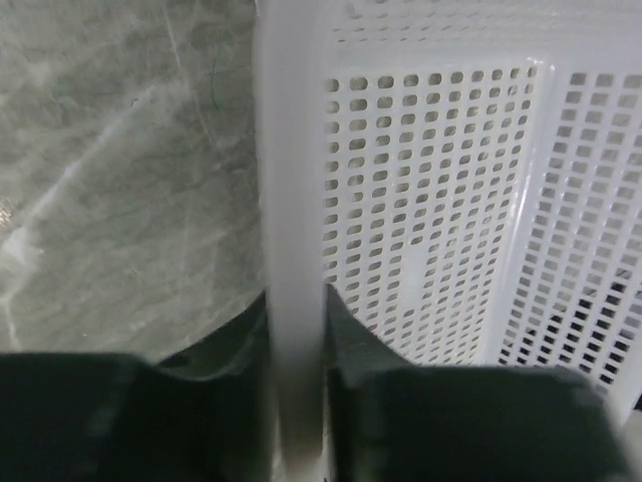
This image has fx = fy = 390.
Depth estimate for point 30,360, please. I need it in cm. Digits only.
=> 3.4
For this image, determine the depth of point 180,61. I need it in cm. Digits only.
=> 15.0
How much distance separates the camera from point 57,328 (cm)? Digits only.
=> 17.1
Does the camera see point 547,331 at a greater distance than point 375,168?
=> Yes
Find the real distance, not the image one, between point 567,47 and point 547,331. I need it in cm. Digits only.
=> 21.1
